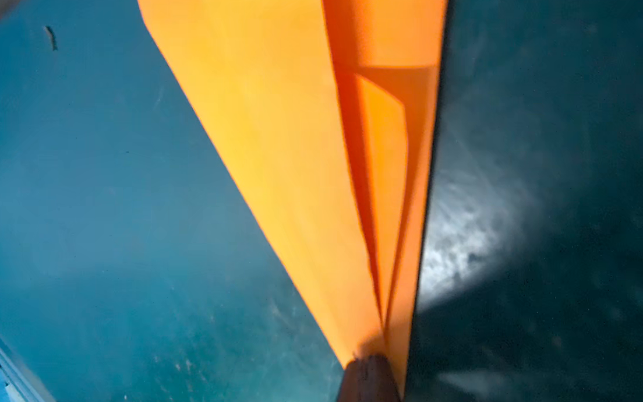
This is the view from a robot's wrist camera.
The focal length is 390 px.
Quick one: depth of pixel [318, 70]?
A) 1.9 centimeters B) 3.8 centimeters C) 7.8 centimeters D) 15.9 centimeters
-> C) 7.8 centimeters
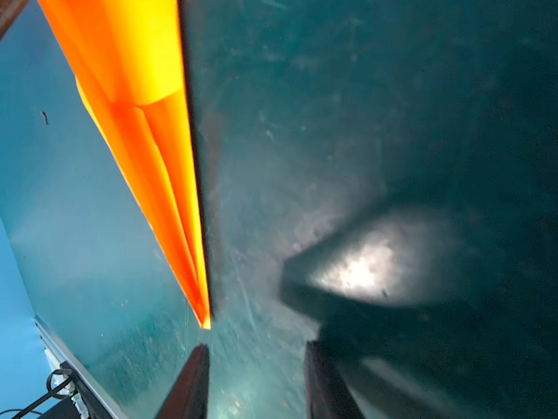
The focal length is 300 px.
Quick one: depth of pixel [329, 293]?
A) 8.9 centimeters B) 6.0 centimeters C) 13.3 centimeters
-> A) 8.9 centimeters
